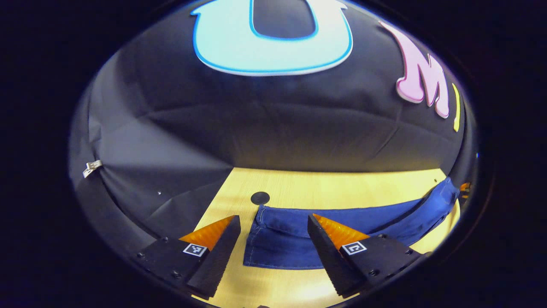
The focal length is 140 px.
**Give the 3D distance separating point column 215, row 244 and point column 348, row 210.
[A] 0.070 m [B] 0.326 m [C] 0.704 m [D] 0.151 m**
[B]

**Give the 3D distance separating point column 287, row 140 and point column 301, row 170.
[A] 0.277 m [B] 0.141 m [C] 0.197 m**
[B]

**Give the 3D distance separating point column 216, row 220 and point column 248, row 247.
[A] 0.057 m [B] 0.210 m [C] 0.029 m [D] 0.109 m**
[D]

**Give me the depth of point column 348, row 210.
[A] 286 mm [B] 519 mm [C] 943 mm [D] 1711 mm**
[A]

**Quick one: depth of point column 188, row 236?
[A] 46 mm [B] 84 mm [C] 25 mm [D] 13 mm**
[B]

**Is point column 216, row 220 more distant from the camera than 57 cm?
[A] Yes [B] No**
[B]

